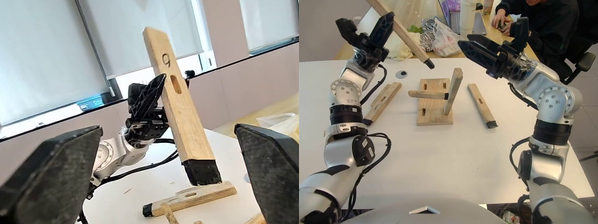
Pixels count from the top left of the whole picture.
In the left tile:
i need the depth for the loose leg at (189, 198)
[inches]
18.0 in.
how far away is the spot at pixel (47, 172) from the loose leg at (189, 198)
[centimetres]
46.6 cm.
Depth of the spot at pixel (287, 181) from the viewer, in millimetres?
56 mm.
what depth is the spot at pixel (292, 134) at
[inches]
19.1 in.
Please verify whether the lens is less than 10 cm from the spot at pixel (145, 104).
No.
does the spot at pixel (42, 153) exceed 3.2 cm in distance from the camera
Yes.
